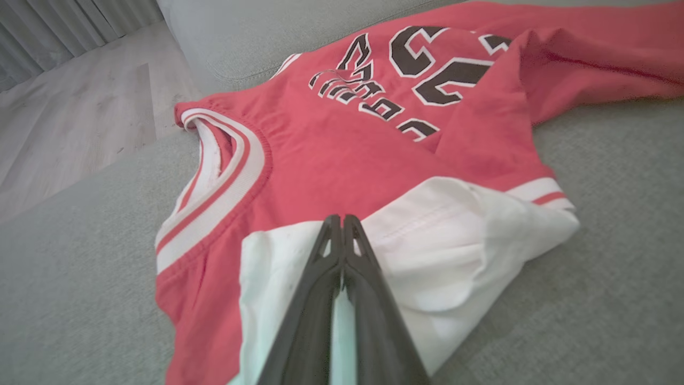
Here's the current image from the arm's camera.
1. Compute the depth of the spot at [360, 205] in camera coordinates.
Options: 0.063 metres | 0.125 metres | 0.032 metres | 0.016 metres
0.125 metres
2. what is distance of the spot at [383, 29] to the camera
Options: 0.151 metres | 0.217 metres
0.217 metres
3. Estimate how far the spot at [129, 54] lies from the spot at [360, 205] in the physical scene.
Options: 0.260 metres | 0.566 metres | 2.681 metres | 1.232 metres
2.681 metres
4. Which is the more faraway one, the spot at [296, 92] or the spot at [110, 318]?
Options: the spot at [296, 92] | the spot at [110, 318]
the spot at [296, 92]
